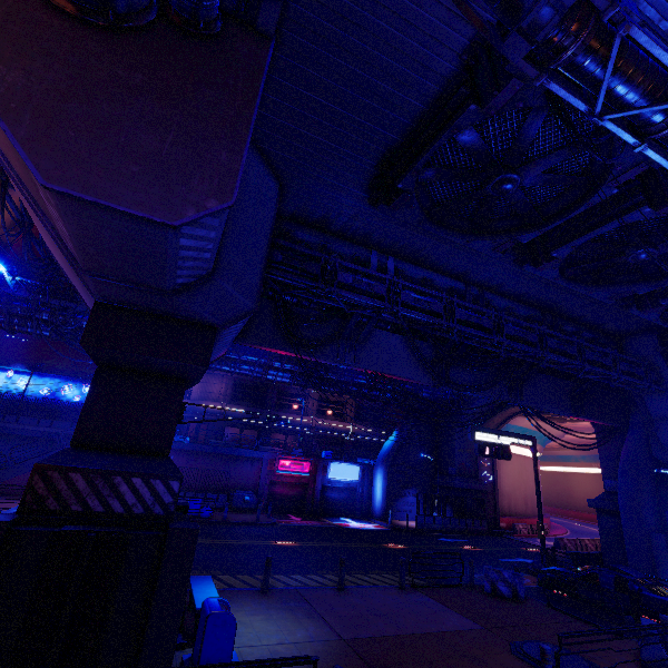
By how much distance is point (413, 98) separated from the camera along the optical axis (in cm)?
853

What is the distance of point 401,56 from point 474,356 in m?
13.5

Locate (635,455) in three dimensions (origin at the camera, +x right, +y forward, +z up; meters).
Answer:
(17.08, 20.72, -6.89)

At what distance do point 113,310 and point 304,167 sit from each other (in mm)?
6788

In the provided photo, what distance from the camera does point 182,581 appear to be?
7323 millimetres

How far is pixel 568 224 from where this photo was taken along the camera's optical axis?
11.5m

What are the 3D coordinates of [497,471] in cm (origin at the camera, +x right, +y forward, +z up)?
(1646, 3668, -1387)

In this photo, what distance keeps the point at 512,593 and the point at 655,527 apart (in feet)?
32.7

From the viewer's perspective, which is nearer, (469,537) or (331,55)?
(331,55)

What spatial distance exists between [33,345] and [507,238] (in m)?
46.6

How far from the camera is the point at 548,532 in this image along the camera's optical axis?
3761 centimetres

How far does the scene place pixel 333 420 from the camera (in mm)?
42374

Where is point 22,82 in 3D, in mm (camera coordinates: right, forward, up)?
(-4416, 4894, 3564)

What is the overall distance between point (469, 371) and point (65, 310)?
25456mm

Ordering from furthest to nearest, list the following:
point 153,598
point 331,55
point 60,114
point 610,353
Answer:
point 610,353 > point 331,55 > point 153,598 > point 60,114

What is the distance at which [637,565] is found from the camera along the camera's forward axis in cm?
1880

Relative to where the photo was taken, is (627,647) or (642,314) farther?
(642,314)

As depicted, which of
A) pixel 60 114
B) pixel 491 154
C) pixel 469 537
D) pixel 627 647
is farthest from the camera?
pixel 469 537

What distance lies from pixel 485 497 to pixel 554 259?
30.2 m

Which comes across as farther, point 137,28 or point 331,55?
point 331,55

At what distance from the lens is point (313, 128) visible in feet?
31.3

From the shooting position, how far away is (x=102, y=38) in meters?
5.60

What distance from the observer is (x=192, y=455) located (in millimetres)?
29884
